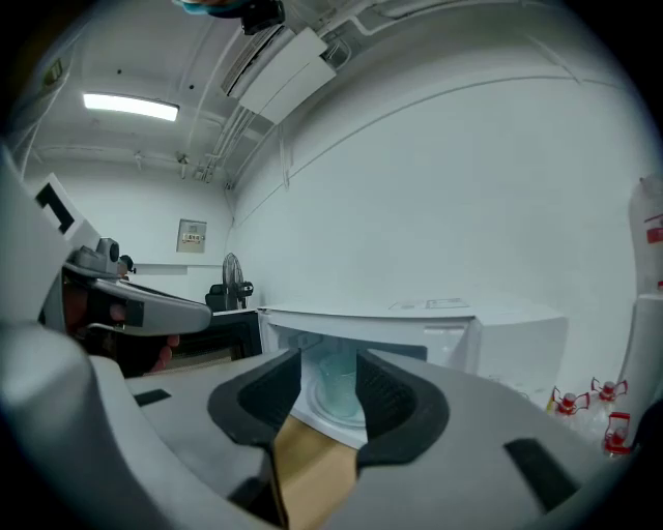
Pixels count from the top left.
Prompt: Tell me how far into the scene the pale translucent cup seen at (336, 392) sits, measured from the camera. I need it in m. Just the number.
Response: 0.281

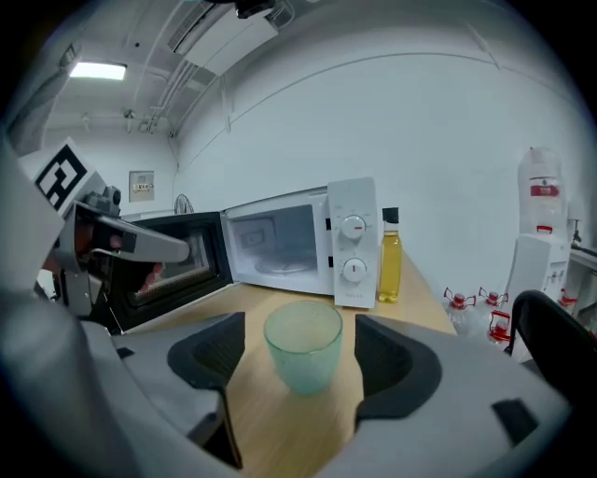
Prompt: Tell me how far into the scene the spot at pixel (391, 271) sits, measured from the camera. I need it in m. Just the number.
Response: 0.244

